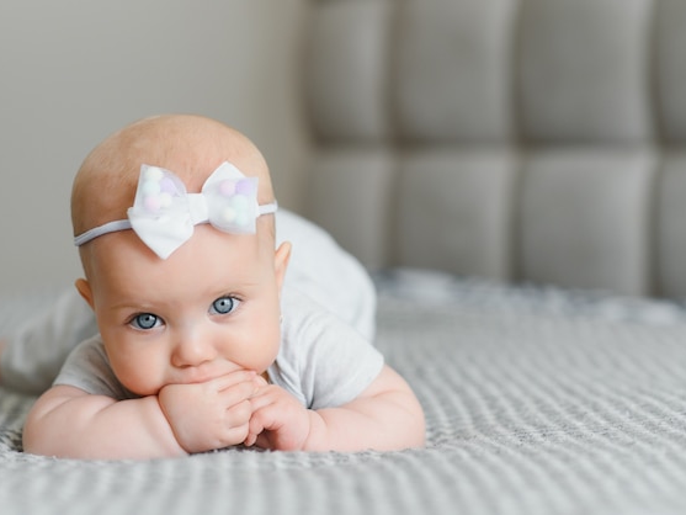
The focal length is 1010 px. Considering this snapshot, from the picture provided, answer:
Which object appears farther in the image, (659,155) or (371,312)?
(659,155)

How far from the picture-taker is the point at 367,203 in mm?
2398

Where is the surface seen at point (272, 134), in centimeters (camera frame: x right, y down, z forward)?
(-19, -33, 273)

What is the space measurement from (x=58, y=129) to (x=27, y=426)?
5.53ft

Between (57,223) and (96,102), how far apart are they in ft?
1.05

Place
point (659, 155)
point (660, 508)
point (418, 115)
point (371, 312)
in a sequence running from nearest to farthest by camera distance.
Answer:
point (660, 508) → point (371, 312) → point (659, 155) → point (418, 115)

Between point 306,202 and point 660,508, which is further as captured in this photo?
point 306,202

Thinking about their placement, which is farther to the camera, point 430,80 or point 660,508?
point 430,80

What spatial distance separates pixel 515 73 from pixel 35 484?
1595 millimetres

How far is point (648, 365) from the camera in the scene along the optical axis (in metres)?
1.33

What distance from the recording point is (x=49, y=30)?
96.7 inches

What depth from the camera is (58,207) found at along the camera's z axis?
2.52 metres

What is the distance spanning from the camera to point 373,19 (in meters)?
2.39

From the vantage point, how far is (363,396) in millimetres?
1001

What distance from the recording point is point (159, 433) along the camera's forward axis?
0.87m

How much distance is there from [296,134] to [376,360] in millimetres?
1757

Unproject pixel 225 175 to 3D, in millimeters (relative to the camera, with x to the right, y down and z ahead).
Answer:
(-102, -72, 879)

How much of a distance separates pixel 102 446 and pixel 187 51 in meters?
1.90

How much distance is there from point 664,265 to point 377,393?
105 cm

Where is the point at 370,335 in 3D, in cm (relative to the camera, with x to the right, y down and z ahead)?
(4, 11, 147)

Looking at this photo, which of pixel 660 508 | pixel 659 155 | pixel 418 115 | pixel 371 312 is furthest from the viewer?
pixel 418 115

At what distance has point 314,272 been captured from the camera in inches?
53.6

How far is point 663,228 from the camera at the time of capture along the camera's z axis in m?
1.87
